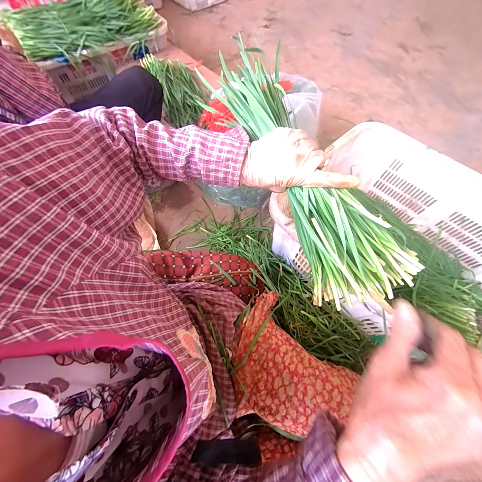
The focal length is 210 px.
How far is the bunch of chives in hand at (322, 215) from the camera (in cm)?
31.9
